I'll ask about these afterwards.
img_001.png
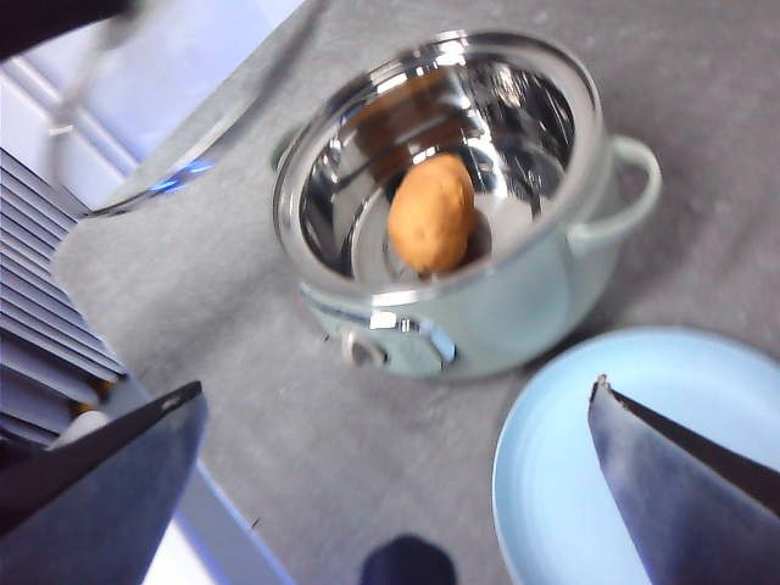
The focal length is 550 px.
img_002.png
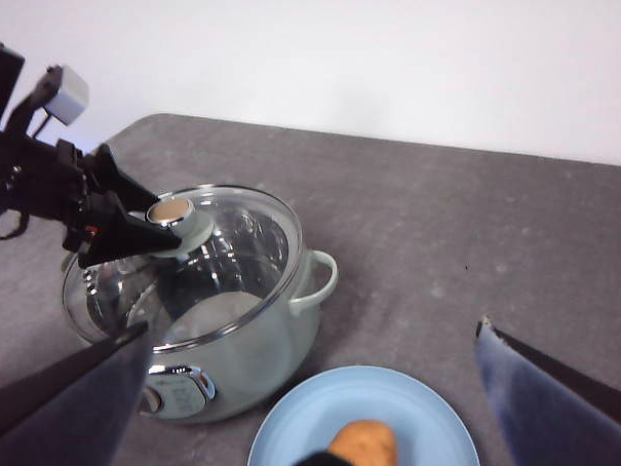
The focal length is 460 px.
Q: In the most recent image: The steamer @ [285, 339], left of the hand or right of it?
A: left
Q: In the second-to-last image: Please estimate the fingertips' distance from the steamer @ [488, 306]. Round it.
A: It measures 20 cm.
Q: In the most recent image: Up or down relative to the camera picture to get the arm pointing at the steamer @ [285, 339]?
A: I'd say down.
